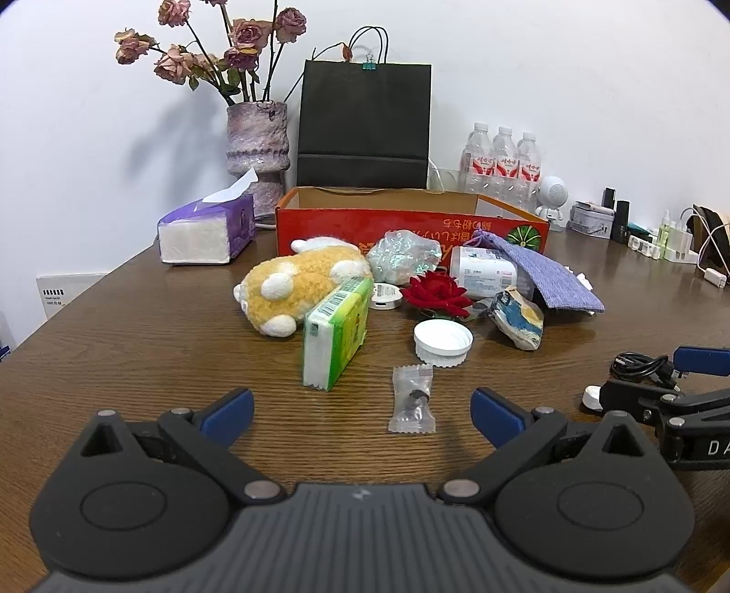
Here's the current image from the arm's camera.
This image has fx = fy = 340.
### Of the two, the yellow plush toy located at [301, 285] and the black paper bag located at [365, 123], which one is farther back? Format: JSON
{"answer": "black paper bag"}

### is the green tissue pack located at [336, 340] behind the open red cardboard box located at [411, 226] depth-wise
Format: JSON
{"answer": false}

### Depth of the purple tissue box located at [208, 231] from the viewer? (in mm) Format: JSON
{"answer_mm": 372}

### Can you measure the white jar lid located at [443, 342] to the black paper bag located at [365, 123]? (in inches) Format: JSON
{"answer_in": 20.6}

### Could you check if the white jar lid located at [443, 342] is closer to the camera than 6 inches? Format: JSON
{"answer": false}

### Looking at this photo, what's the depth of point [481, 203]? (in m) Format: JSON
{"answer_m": 0.556}

